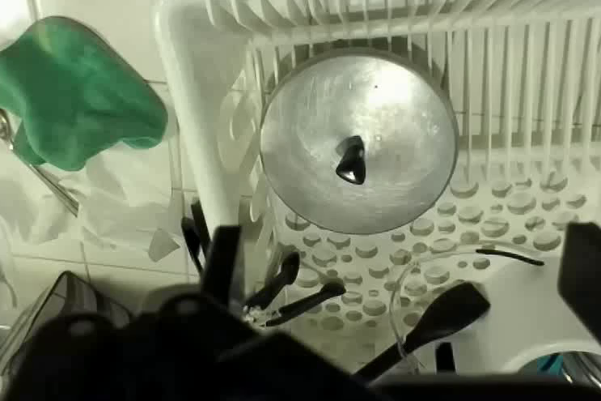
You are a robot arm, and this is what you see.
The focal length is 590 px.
Input: Estimate the camera's range to the green cloth. (in m)
Output: Around 0.505 m
Input: Depth estimate for the lid at column 357, row 144, please. (in m)
Output: Around 0.453 m
Input: Planning a pinch grasp on the lid at column 357, row 144: how wide is it, in m?
Output: Around 0.151 m
